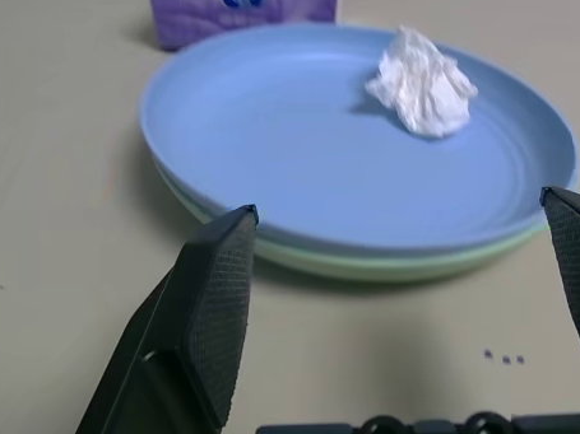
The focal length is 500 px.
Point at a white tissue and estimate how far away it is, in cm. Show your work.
Position in the image: (421, 82)
Opposite edges: (400, 118), (446, 58)
Size in the image = √((446 - 400)² + (118 - 58)²) = 76 px
True size ≈ 4.0 cm
Distance = focal length · true size / size in the image = 500 · 4.0 / 76 = 26.3 cm
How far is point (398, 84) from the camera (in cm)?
26.5
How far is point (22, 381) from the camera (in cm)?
16.0
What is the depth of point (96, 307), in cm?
18.5
